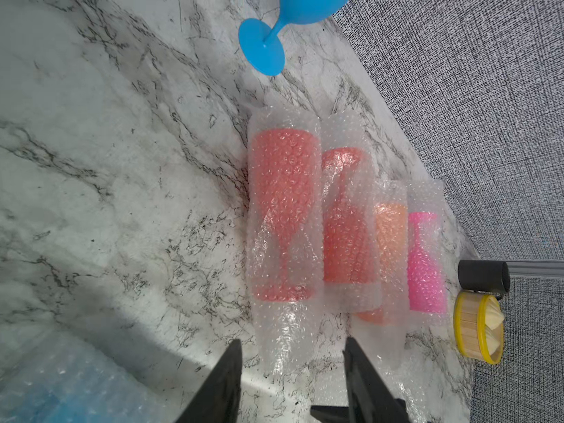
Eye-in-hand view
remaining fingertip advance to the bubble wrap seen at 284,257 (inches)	5
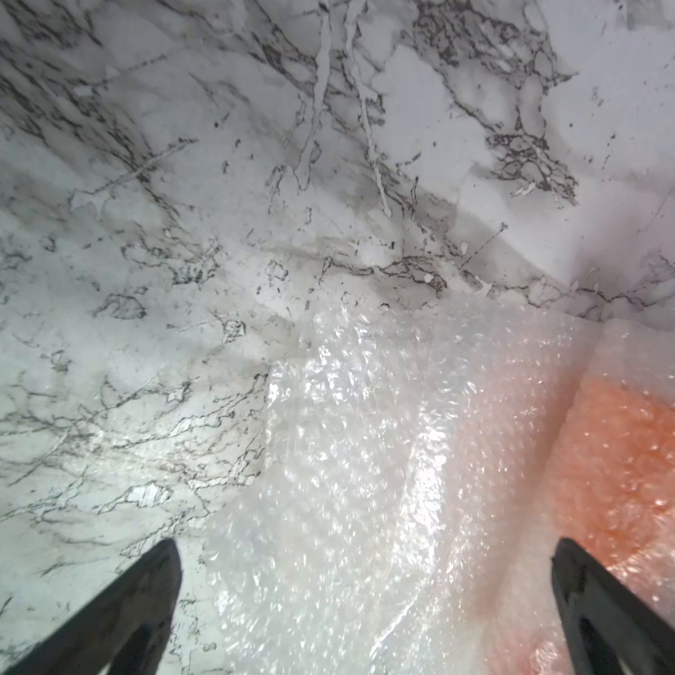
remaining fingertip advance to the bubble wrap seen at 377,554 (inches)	3
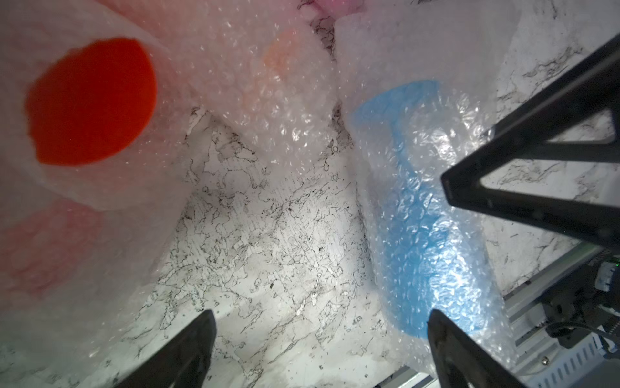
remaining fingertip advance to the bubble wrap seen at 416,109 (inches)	4
